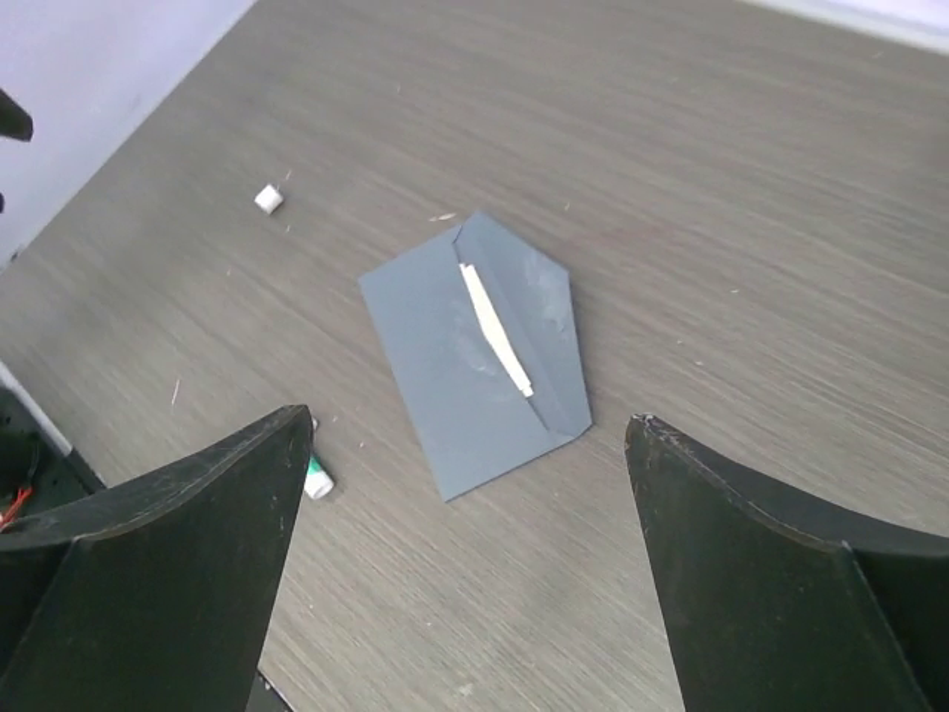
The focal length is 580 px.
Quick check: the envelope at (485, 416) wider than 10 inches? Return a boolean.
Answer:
False
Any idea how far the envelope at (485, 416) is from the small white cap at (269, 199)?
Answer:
12.6 inches.
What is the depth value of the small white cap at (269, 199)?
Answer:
22.6 inches.
